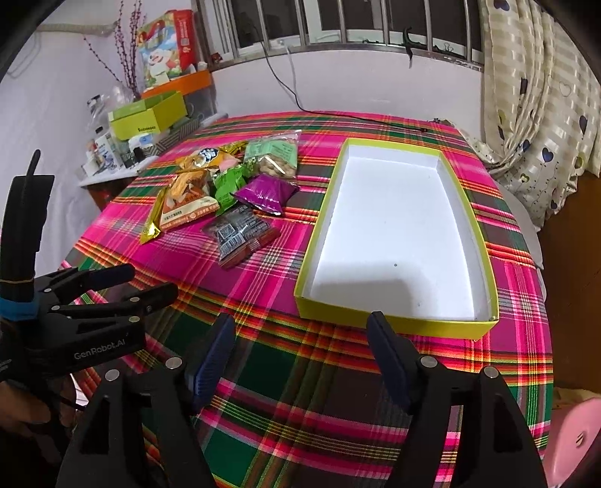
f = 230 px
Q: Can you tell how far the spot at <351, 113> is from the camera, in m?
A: 0.529 m, roughly.
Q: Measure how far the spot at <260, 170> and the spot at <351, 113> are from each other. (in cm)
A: My estimate is 39.7 cm.
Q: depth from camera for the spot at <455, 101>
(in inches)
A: Maybe 19.7 in.
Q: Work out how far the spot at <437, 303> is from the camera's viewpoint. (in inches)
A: It's about 6.4 in away.
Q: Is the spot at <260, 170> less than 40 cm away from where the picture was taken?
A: Yes.
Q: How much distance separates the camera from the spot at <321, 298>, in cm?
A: I'd estimate 18.5 cm.
